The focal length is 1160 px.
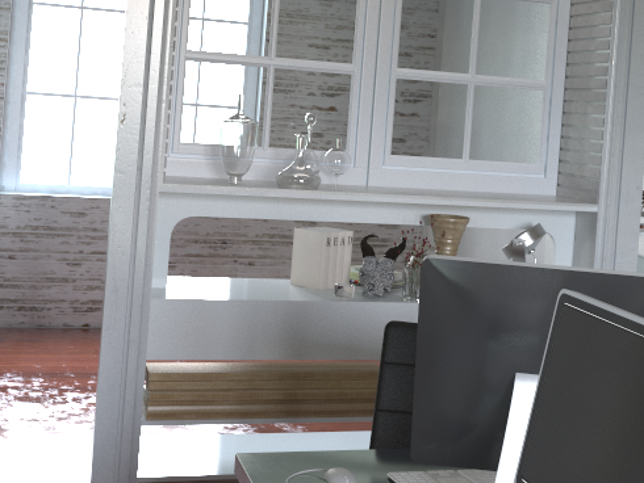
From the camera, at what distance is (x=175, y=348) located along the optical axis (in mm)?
3679

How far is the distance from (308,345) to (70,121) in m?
4.00

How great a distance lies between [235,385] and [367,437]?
2.32 ft

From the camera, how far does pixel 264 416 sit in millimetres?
3775

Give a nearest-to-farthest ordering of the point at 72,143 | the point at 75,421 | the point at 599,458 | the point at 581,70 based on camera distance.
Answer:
the point at 599,458 < the point at 581,70 < the point at 75,421 < the point at 72,143

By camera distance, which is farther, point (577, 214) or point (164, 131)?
point (577, 214)

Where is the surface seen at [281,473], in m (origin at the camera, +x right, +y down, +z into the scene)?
(-0.08, 0.47, 2.45)

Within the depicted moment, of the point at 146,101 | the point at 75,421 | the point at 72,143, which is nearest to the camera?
the point at 146,101

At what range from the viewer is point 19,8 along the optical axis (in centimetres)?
714

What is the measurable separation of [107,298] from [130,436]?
1.39ft

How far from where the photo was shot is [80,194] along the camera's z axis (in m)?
7.37

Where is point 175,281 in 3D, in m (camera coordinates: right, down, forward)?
(-0.48, 0.13, 3.98)

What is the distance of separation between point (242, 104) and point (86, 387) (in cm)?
261

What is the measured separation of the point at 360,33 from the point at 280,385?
4.02ft

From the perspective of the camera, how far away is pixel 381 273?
392cm

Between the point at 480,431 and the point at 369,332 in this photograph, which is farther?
the point at 369,332

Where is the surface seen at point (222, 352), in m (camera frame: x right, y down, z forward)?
(-0.30, 0.34, 3.72)

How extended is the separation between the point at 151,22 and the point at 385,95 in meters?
0.93

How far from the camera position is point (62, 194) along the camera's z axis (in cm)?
731

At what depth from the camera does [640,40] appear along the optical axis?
3906 millimetres

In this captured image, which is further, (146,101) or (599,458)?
(146,101)

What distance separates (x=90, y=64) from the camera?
24.0ft

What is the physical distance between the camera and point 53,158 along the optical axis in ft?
24.1
